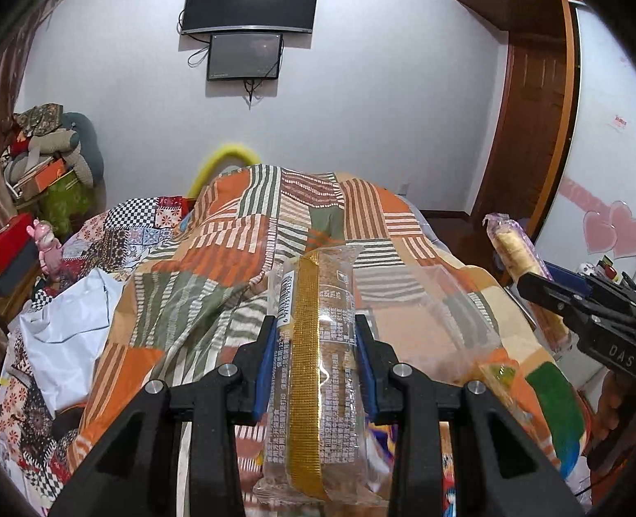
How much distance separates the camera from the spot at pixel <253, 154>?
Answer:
Around 1.38m.
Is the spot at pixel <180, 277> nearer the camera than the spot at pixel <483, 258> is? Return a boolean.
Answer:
true
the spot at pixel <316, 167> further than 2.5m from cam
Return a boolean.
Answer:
false
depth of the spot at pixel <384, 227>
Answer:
It's about 0.68m away.
